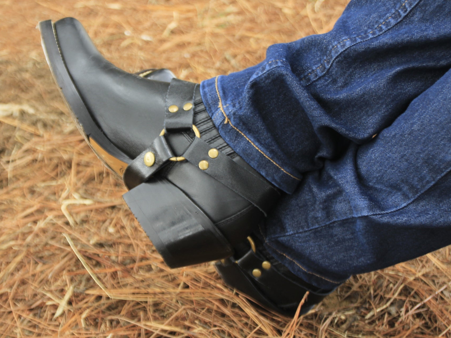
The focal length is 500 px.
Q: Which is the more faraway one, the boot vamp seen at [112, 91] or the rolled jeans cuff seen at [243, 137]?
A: The boot vamp is the farther one.
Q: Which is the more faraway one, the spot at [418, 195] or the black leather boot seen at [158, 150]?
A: The black leather boot seen at [158, 150] is the farther one.
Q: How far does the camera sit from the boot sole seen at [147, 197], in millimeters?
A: Its depth is about 476 mm.
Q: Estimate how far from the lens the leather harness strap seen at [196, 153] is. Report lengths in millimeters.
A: Maybe 468 mm.
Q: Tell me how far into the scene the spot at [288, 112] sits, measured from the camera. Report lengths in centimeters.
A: 45.9 cm.
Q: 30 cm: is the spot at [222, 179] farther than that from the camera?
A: Yes
